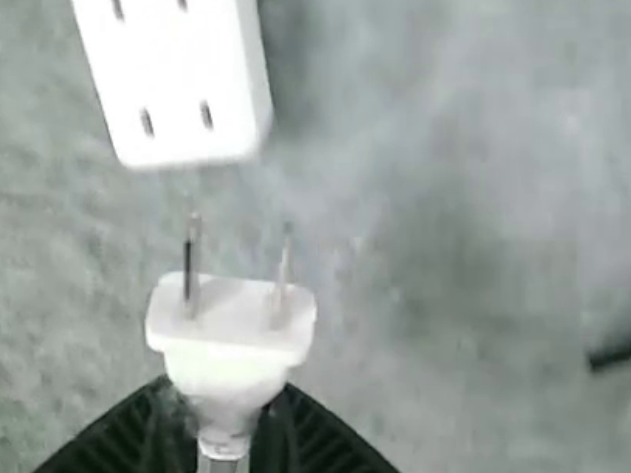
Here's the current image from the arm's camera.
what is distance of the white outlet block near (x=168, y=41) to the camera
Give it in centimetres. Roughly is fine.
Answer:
Roughly 13 cm
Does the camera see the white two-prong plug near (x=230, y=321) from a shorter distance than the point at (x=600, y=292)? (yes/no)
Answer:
Yes
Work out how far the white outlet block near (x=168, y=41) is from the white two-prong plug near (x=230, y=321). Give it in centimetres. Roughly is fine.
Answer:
Roughly 5 cm
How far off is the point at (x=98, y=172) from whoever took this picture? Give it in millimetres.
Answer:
Roughly 162 mm
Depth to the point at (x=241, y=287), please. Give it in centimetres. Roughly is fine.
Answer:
Roughly 12 cm
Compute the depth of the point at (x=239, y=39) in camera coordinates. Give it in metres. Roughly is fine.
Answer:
Roughly 0.12 m
